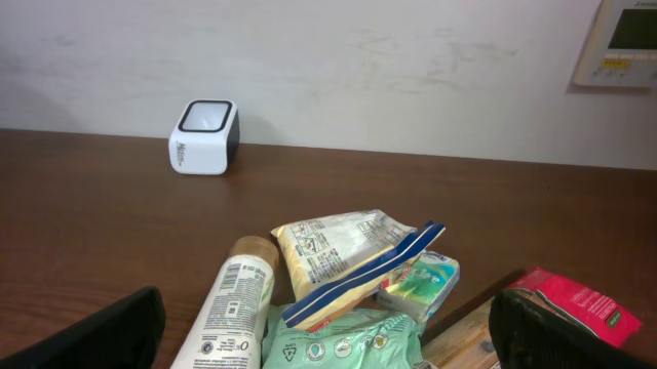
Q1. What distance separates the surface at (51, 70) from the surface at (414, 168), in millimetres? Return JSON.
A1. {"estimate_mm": 696}

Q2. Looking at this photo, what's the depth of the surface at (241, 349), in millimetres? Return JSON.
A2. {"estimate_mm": 222}

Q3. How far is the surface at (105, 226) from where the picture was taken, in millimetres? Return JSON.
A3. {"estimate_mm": 408}

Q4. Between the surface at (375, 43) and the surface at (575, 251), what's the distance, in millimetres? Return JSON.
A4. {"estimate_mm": 404}

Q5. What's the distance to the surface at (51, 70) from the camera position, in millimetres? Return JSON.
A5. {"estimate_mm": 622}

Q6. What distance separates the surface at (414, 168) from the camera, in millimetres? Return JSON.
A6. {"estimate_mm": 568}

